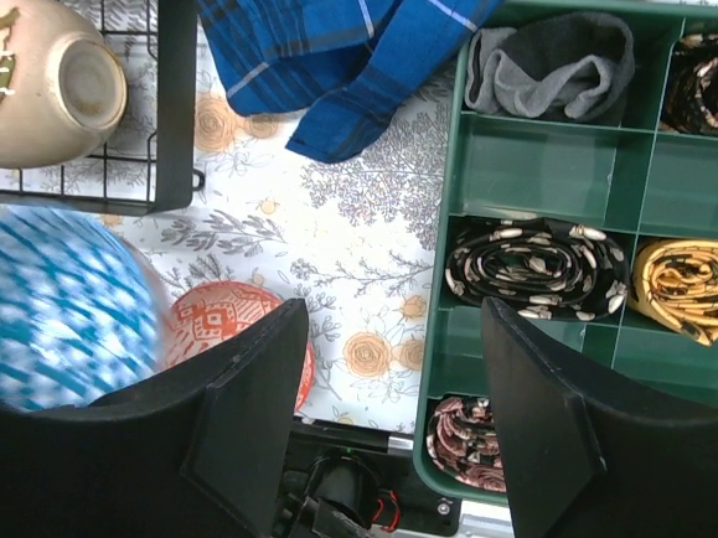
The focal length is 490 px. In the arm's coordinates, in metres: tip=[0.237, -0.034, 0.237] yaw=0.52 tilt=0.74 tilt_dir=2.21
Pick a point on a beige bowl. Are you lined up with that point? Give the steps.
Beige bowl: at (57, 87)
Spot straight below the gripper: (430, 229)
Offset right in the picture ≈ -0.215 m
Offset up in the picture ≈ 0.093 m
Picture right, in the arm's axes = (cos(yaw), sin(yaw)) = (cos(0.52), sin(0.52)) = (0.868, 0.497)
Picture up, in the arm's axes = (-sin(yaw), cos(yaw)) = (-0.497, 0.868)
Move = offset right × picture right + offset up × picture up = -0.215 × (0.868, 0.497) + 0.093 × (-0.497, 0.868) = (-0.233, -0.026) m
New position = tip + move = (0.237, -0.034) + (-0.233, -0.026) = (0.004, -0.060) m
Length of the move = √((-0.233)² + (-0.026)²) = 0.234 m
Lined up (within 0.02 m)? 0.234 ≥ 0.02, so no
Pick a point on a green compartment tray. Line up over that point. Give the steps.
Green compartment tray: at (551, 166)
Spot straight below the gripper: (430, 229)
Offset right in the picture ≈ 0.086 m
Offset up in the picture ≈ 0.046 m
Picture right, in the arm's axes = (cos(yaw), sin(yaw)) = (cos(0.52), sin(0.52)) = (0.868, 0.497)
Picture up, in the arm's axes = (-sin(yaw), cos(yaw)) = (-0.497, 0.868)
Move = offset right × picture right + offset up × picture up = 0.086 × (0.868, 0.497) + 0.046 × (-0.497, 0.868) = (0.052, 0.083) m
New position = tip + move = (0.237, -0.034) + (0.052, 0.083) = (0.289, 0.049) m
Length of the move = √(0.052² + 0.083²) = 0.098 m
Already lined up (within 0.02 m)? 0.098 ≥ 0.02, so no
